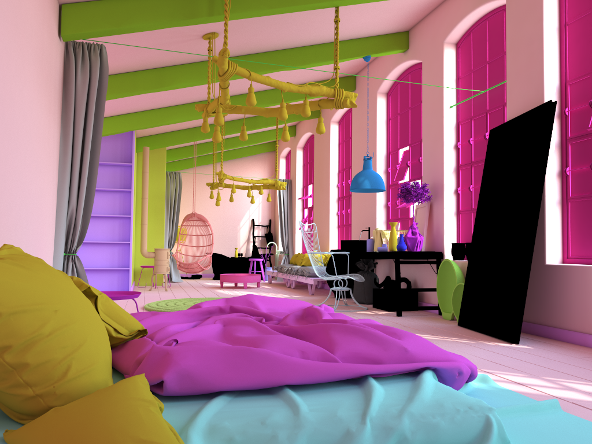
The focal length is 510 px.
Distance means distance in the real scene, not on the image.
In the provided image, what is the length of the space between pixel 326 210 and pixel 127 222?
412cm

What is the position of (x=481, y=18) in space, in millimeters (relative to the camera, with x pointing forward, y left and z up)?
(6337, -2290, 2592)

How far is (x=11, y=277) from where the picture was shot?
5.74 ft

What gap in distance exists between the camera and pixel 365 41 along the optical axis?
7493 millimetres

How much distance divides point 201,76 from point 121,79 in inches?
39.9

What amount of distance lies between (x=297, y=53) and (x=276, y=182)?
153 inches

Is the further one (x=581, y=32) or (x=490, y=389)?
(x=581, y=32)

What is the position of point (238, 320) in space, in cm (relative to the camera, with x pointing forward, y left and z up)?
(276, 31, -50)

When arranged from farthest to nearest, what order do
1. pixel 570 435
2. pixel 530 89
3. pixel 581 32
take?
pixel 530 89
pixel 581 32
pixel 570 435

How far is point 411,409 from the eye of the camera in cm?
196

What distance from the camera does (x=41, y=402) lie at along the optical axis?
168cm

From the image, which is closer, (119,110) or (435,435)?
(435,435)

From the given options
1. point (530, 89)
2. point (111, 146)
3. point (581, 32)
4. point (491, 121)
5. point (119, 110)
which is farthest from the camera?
point (111, 146)

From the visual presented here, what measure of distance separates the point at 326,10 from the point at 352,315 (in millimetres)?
3721

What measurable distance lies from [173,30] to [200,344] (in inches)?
176

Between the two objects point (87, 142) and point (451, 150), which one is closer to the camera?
point (87, 142)

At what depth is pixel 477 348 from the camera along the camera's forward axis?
434 centimetres

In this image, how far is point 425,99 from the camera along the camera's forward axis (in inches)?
283

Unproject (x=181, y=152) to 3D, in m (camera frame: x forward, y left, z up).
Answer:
(12.67, 2.84, 1.87)

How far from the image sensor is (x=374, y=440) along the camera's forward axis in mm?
1844

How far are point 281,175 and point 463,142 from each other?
8.91 metres

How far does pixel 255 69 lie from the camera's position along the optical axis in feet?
23.0

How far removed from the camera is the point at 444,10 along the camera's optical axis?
6775 millimetres
